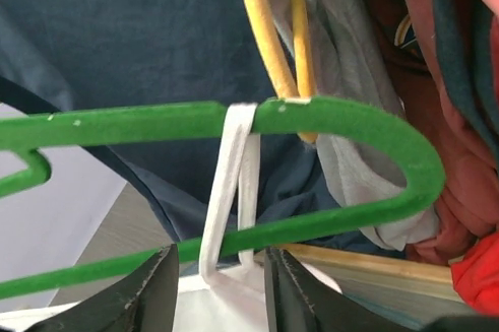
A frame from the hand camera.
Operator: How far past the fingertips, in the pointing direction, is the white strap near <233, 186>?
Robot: Looks like 1.7 cm.
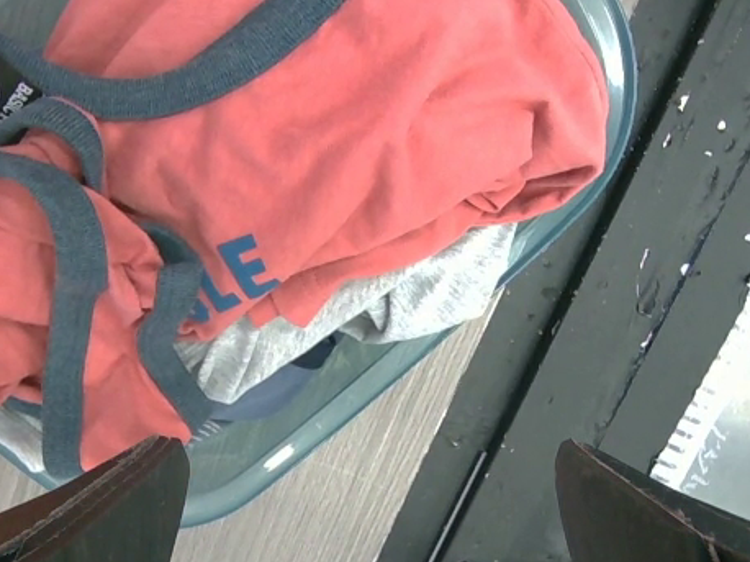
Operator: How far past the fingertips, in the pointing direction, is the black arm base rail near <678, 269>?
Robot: Looks like 22.1 cm.
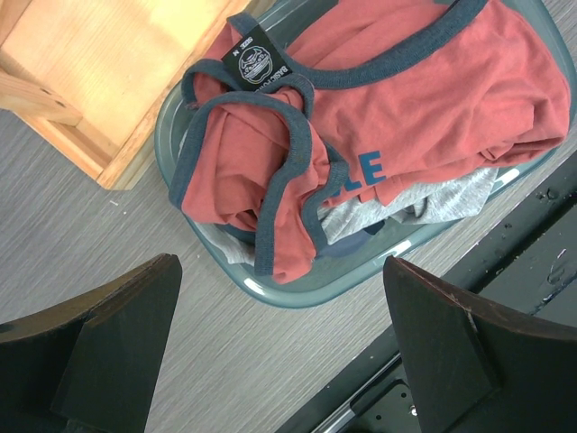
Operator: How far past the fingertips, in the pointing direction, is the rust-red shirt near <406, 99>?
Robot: Looks like 14.8 cm.
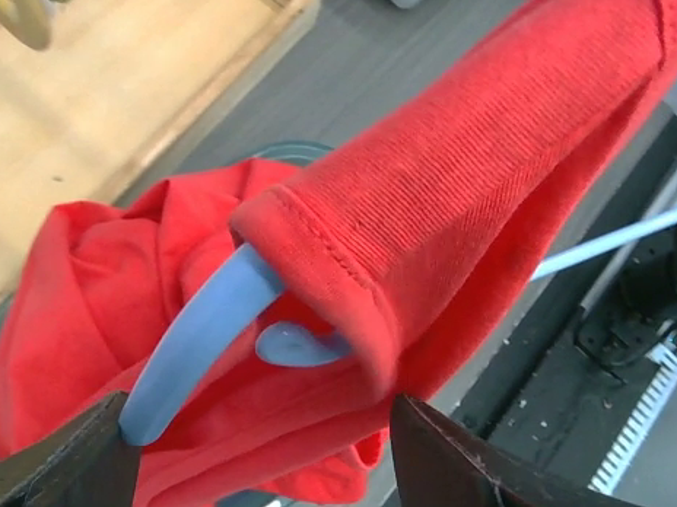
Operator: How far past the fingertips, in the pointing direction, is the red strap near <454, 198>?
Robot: Looks like 1.1 cm.
